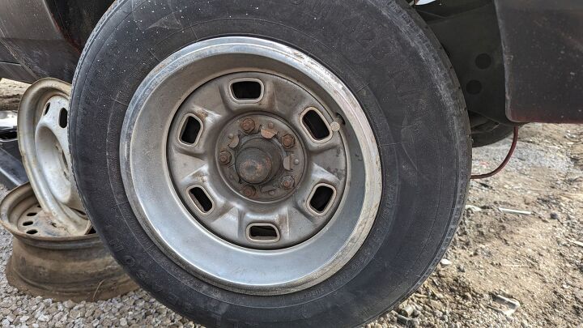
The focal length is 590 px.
Can the hand, opened 10 cm, get around the wheel hub at <261, 157>? Reply YES or NO. -> NO.
How wide does the silver wheel rim at <232, 139> measure? -> 36.9 cm.
how wide the red wire at <504, 162> is? -> 0.7 cm.
